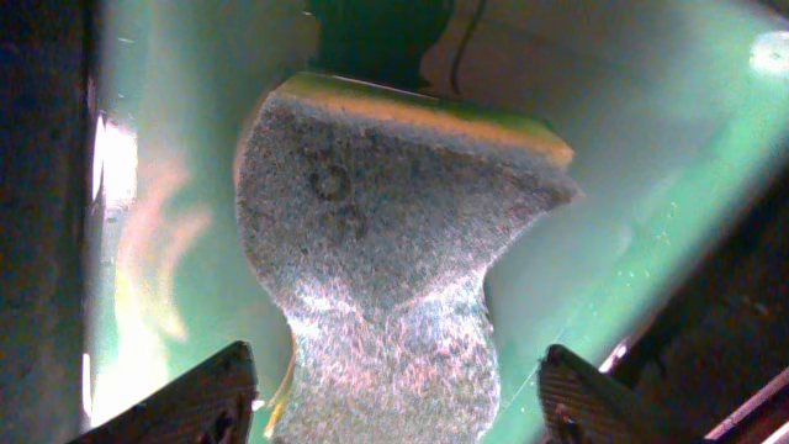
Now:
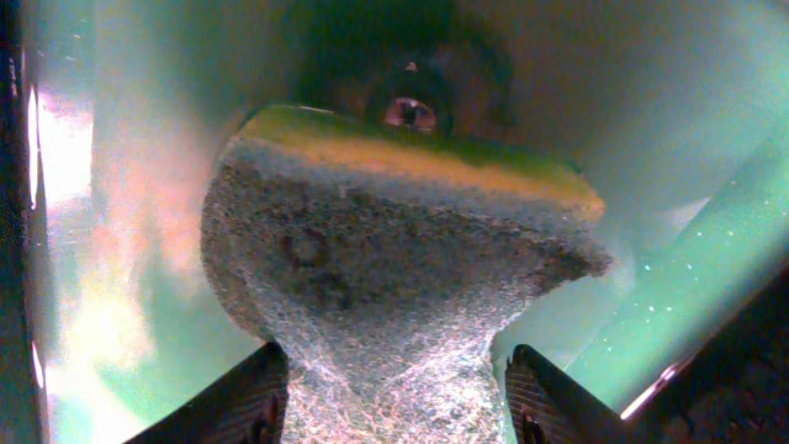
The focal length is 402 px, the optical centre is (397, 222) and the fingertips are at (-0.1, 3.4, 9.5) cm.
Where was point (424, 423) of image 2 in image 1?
[427, 356]
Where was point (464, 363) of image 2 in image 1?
[459, 298]
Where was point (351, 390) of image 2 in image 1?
[365, 319]
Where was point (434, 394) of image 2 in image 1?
[435, 328]
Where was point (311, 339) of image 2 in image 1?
[330, 272]
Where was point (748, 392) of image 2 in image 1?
[710, 331]
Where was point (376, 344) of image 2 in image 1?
[386, 269]
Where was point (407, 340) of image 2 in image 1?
[411, 266]
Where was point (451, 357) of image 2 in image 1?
[449, 291]
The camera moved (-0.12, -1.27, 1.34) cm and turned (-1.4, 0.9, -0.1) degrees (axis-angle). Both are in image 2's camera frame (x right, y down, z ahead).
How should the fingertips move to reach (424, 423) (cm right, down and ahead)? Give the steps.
In image 1: (427, 356)
Lens distortion: small
With the camera's turn undone = (427, 356) rotated by (1.4, -0.9, 0.1) degrees = (420, 345)
Disparity in y = 345 - 423 = -78 px
Pixels from centre = 345 - 222 = 123 px
Depth = (focal length * move down - pixels from centre * move ahead) / disparity = (402 * (-1.27) - 123 * 1.34) / (-78) = (-510.54 - 164.82) / (-78) = -675.36 / (-78) = 8.7 cm
Right of the camera = (x - centre x) * depth / focal length = (424 - 397) * 8.7 / 402 = 0.6 cm
Down from the camera = (y - centre y) * depth / focal length = (423 - 222) * 8.7 / 402 = 4.3 cm
Offset = (right, down, depth) - fingertips = (0.6, 4.3, 8.7) - (-0.1, 3.4, 9.5) = (0.7, 0.9, -0.8) cm
Would the fingertips close on that exact spot? yes
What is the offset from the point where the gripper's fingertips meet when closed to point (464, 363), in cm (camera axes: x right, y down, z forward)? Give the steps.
In image 1: (459, 298)
Lens distortion: small
With the camera's turn undone = (459, 298) rotated by (1.4, -0.9, 0.1) degrees = (452, 288)
Disparity in y = 288 - 363 = -75 px
Pixels from centre = 288 - 222 = 66 px
Depth = (focal length * move down - pixels from centre * move ahead) / disparity = (402 * (-1.27) - 66 * 1.34) / (-75) = (-510.54 - 88.44) / (-75) = -598.98 / (-75) = 8.0 cm
Right of the camera = (x - centre x) * depth / focal length = (464 - 397) * 8.0 / 402 = 1.3 cm
Down from the camera = (y - centre y) * depth / focal length = (363 - 222) * 8.0 / 402 = 2.8 cm
Offset = (right, down, depth) - fingertips = (1.3, 2.8, 8.0) - (-0.1, 3.4, 9.5) = (1.4, -0.6, -1.5) cm
Would the fingertips close on that exact spot? maybe
